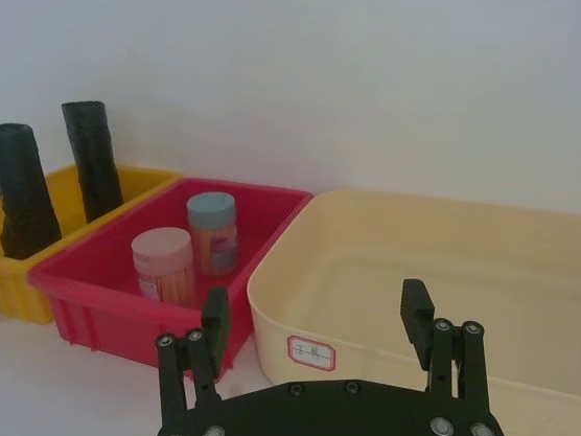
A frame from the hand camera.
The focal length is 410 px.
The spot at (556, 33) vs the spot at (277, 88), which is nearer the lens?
the spot at (556, 33)
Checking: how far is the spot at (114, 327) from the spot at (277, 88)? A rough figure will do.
12 inches
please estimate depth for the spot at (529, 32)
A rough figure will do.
14 inches
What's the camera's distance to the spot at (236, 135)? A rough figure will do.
20 inches
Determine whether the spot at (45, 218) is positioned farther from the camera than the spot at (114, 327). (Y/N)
Y
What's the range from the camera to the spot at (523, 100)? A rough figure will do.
15 inches
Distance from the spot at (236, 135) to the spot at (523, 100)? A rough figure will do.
12 inches
